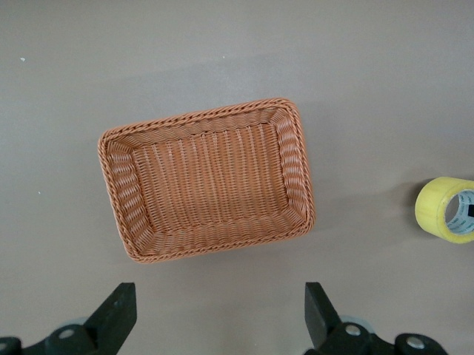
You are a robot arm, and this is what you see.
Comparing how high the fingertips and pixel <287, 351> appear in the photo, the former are higher.
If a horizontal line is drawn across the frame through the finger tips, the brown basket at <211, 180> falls above it.
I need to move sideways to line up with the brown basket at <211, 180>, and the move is 4.3 cm left.
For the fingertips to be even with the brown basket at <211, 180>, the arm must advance 38.1 cm.
